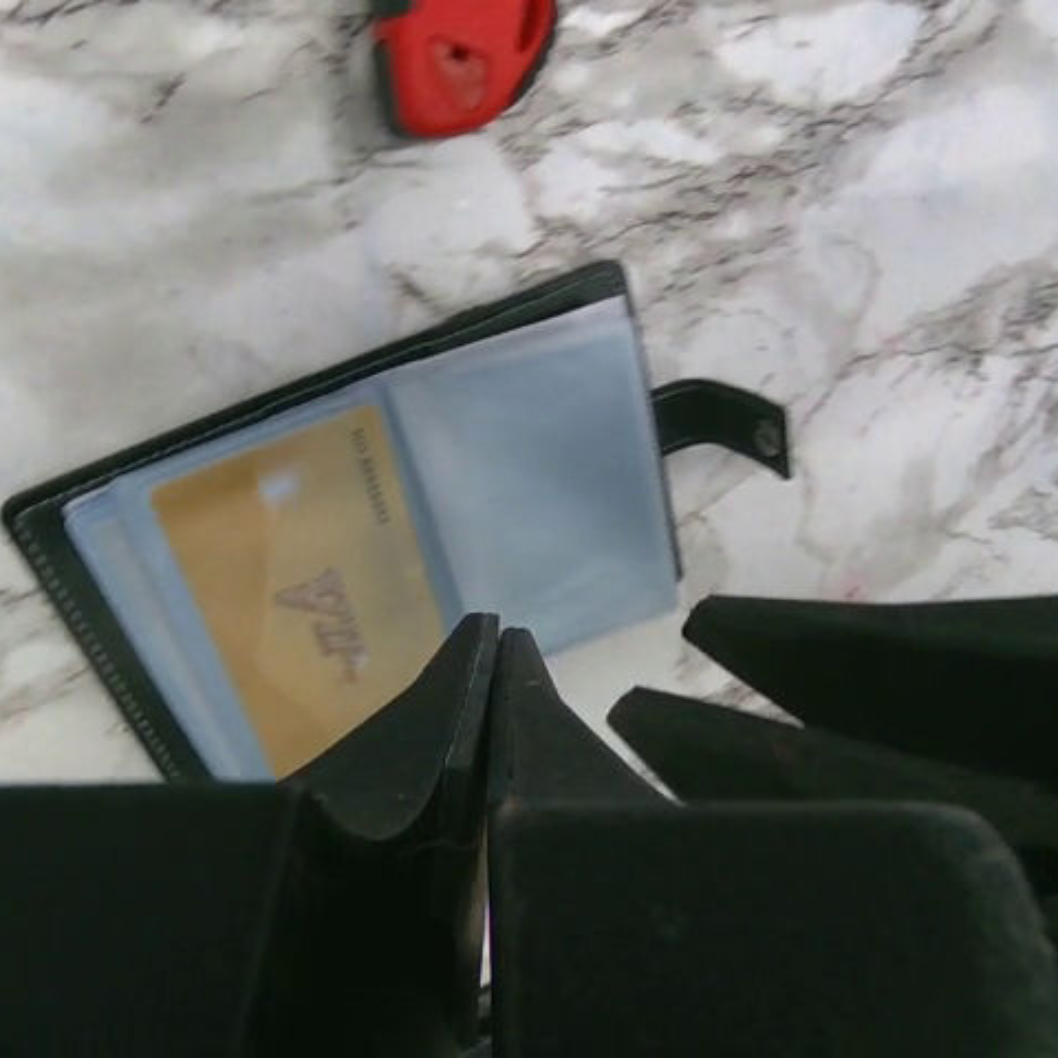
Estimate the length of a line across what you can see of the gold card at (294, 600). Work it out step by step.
True size ≈ 5.3 cm
Opposite edges: (211, 634), (419, 550)
Size in the image = √((419 − 211)² + (634 − 550)²) = 224 px
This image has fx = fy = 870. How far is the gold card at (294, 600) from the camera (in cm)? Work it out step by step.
Depth = focal length × true size ÷ size in the image = 870 × 5.3 ÷ 224 = 20.6 cm
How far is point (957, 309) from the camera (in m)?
0.304
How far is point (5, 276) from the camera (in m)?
0.167
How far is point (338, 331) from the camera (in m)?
0.202
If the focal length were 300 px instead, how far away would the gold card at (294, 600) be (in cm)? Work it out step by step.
Depth = focal length × true size ÷ size in the image = 300 × 5.3 ÷ 224 = 7.1 cm
